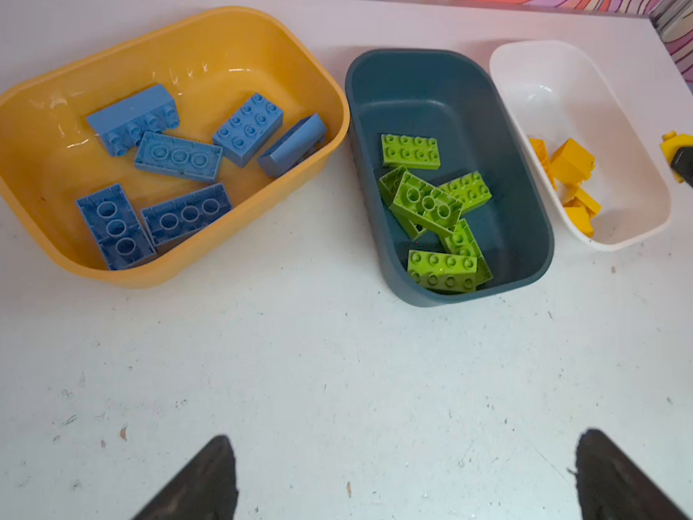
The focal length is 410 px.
**Question:** How far does the yellow tub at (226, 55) lie from the point of view of this shot? Tell me briefly.
**Answer:** Roughly 16.0 in.

**Question:** In the tool frame, what is the left/right and up/down move toward the yellow tub? Answer in a sentence.
**Answer:** That's 6.5 in to the left and 1.8 in up.

